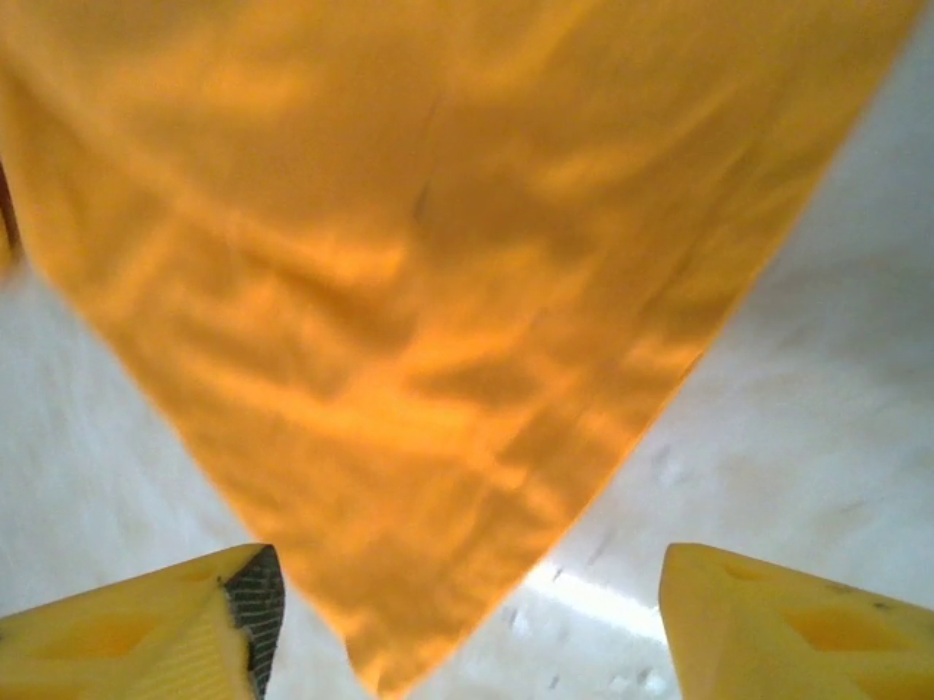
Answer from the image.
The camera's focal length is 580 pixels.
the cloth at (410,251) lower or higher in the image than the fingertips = higher
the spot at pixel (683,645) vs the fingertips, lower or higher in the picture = lower
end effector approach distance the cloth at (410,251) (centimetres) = 13.2
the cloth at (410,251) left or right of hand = left
